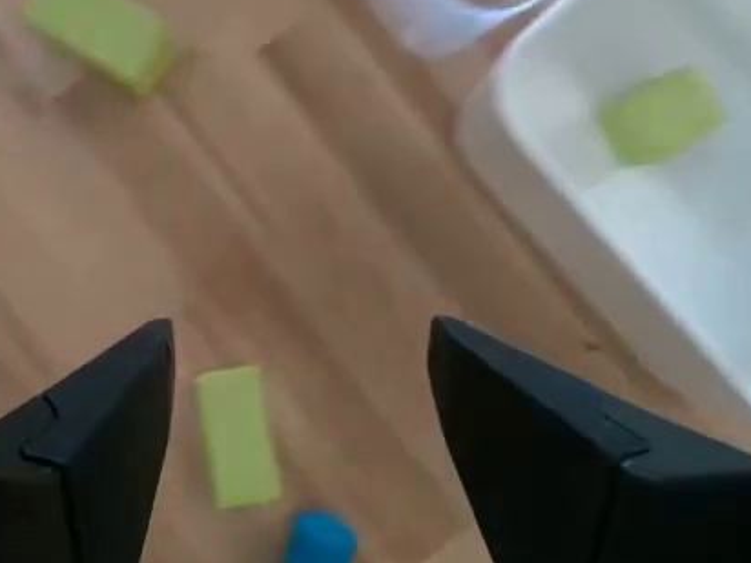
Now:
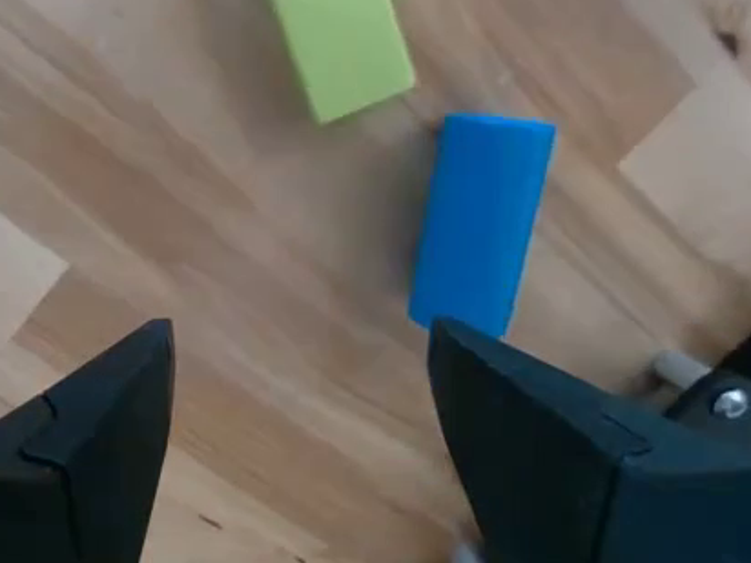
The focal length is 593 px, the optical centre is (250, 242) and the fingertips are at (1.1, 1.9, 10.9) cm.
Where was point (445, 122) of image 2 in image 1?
[298, 518]
